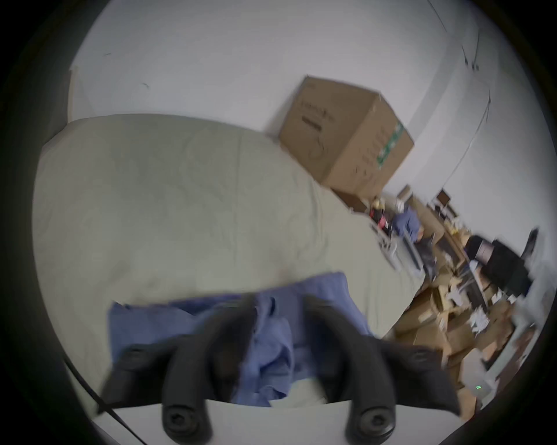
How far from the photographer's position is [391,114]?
0.514 metres

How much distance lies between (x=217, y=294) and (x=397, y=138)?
988 mm

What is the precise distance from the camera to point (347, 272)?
0.388m

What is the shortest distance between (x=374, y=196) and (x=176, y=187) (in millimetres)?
1087

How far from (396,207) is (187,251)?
44.05 inches

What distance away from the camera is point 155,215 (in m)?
0.259

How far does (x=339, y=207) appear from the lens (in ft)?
2.118

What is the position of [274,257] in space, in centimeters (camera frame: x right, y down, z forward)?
(-0.8, 6.9, 32.4)

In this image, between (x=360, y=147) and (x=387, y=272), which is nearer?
(x=387, y=272)

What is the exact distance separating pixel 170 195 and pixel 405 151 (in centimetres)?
114.6

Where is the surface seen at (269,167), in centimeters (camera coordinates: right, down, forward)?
(-3.6, -22.0, 62.0)

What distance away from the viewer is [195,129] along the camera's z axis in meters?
0.612

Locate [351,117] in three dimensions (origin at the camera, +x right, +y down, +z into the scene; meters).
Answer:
(0.310, -0.451, 0.564)

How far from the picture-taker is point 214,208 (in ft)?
1.122

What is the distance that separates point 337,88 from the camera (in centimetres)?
60.0

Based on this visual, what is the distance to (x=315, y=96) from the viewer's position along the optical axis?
73.5 centimetres

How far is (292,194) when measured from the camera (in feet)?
1.765

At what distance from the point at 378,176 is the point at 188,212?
37.78 inches

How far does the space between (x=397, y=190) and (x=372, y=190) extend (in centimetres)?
174.4

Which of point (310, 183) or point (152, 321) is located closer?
point (152, 321)

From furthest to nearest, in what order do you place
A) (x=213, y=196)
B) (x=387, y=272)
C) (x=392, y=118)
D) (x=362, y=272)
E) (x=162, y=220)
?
(x=392, y=118) > (x=387, y=272) > (x=362, y=272) > (x=213, y=196) > (x=162, y=220)

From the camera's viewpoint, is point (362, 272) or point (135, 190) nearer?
point (135, 190)

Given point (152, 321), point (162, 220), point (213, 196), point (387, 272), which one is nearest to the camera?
point (152, 321)
